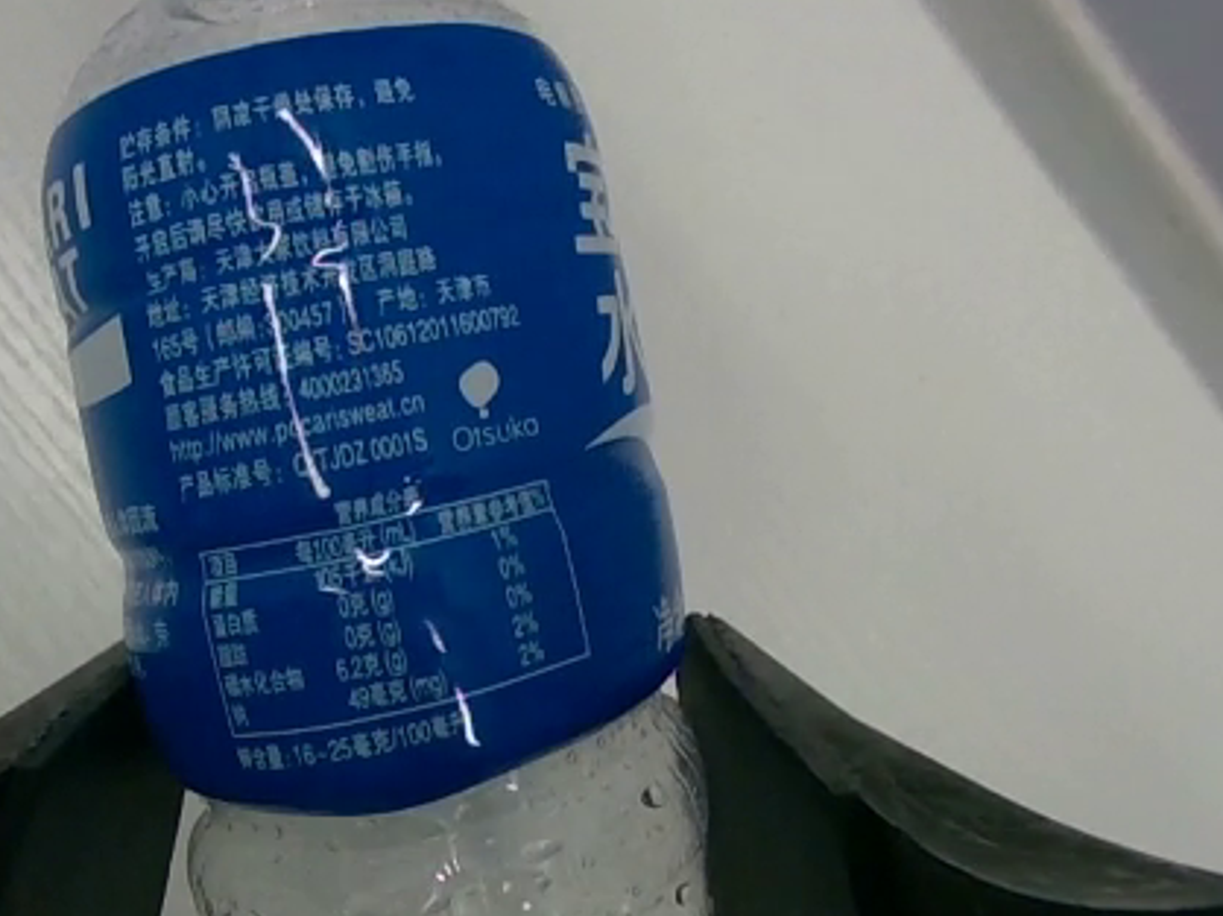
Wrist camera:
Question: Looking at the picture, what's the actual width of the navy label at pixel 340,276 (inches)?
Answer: Approximately 2.0 in.

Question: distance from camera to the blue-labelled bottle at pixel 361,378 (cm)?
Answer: Approximately 9.5 cm.

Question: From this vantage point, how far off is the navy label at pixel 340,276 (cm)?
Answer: Approximately 9.5 cm.

